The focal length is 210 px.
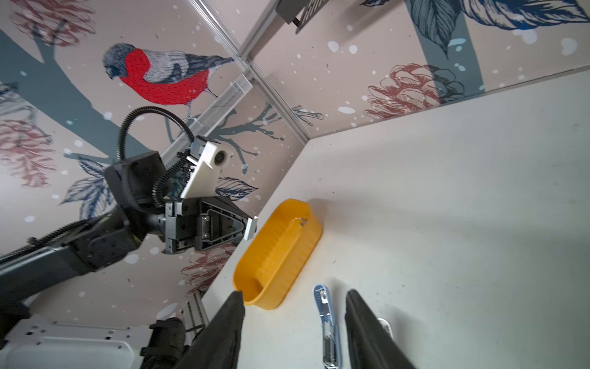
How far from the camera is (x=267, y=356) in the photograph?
389mm

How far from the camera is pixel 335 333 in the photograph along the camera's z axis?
12.75 inches

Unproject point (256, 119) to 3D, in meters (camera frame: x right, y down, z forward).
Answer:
(-0.158, -0.240, 0.868)

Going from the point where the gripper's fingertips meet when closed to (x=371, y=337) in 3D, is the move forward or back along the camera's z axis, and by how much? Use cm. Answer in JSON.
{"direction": "back", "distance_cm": 2.7}

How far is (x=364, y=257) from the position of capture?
382 mm

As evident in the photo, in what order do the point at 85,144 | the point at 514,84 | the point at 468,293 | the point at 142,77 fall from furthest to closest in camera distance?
the point at 142,77, the point at 85,144, the point at 514,84, the point at 468,293

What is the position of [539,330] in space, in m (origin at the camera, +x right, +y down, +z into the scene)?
(0.243, 0.138, 0.205)

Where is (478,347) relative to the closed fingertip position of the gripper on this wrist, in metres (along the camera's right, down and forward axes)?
(0.201, 0.118, 0.129)

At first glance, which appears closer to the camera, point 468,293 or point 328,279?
point 468,293

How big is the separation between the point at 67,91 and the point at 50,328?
0.56 m

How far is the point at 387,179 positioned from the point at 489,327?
0.28m

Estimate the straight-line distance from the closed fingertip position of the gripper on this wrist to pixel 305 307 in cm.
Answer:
35.3

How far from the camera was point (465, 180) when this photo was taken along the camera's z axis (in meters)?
0.35

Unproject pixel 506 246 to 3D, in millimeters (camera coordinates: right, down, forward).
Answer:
(267, 77, 260)

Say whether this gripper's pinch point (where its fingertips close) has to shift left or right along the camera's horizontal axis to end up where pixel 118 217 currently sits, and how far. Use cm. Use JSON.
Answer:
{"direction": "left", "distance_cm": 25.4}

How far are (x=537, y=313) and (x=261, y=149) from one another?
0.81 metres

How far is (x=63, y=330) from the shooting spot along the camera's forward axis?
350 millimetres

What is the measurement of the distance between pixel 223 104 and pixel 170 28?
0.30 m

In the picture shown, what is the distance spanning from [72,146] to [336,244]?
75.2 centimetres

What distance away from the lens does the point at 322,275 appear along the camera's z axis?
1.375 feet

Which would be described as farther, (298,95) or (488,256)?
(298,95)

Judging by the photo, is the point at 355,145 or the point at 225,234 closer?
the point at 225,234

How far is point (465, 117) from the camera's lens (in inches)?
16.83

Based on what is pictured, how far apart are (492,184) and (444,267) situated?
144 millimetres

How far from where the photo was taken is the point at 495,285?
0.24m

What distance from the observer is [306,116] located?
0.89 metres

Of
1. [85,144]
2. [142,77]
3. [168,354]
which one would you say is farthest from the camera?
[142,77]
